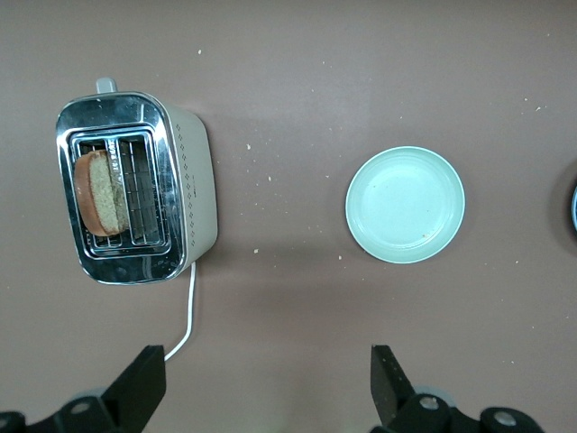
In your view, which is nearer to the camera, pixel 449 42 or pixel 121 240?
pixel 121 240

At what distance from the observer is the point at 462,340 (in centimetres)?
64.1

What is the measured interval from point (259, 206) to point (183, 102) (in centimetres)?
22.1

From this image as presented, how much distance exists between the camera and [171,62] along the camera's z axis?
590 mm

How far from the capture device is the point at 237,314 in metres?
0.657

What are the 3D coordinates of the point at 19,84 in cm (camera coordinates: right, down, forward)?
(-47.8, -23.9, 61.0)

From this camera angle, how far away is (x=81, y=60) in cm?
59.7

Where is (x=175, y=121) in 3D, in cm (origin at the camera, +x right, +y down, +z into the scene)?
(-15.2, -13.0, 45.6)

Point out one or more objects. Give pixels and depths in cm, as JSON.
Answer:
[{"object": "toaster", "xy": [194, 194], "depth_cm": 49.8}]

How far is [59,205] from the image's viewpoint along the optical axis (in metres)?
0.642

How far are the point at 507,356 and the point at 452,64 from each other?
0.530 metres

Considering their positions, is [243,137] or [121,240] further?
[243,137]

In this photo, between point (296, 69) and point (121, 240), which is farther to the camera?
point (296, 69)

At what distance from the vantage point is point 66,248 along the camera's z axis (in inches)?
25.80

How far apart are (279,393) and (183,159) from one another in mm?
487

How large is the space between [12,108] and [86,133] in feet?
1.034

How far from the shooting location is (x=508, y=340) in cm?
63.6

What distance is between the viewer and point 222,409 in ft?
2.272
